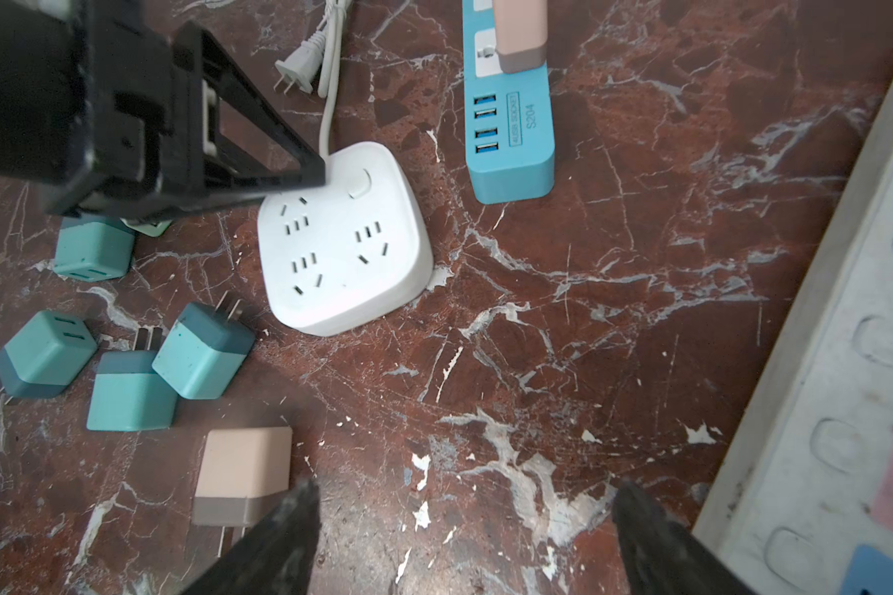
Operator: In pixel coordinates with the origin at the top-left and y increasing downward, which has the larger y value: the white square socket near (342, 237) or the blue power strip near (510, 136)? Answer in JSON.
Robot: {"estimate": "the white square socket"}
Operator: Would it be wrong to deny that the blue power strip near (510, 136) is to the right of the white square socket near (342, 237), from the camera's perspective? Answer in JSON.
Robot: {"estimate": "yes"}
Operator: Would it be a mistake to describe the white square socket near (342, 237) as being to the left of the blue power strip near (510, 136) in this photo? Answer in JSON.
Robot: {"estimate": "no"}
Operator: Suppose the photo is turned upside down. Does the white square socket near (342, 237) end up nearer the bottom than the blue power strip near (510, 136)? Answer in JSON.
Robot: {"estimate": "no"}
